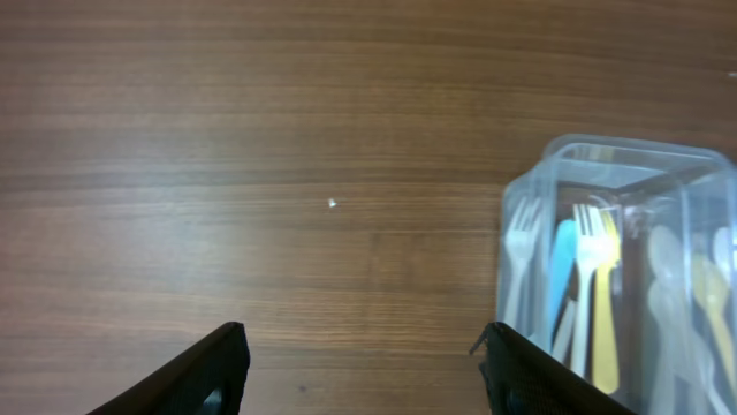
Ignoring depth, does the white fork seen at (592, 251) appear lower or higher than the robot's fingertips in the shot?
higher
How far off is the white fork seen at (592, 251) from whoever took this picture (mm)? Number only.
342
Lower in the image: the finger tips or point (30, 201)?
the finger tips
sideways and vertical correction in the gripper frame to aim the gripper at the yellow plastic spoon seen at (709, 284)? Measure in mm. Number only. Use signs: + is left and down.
(-315, 141)
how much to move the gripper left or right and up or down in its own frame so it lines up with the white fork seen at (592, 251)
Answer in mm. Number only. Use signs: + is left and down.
(-205, 114)
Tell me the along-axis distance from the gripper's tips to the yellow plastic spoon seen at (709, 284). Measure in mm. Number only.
206
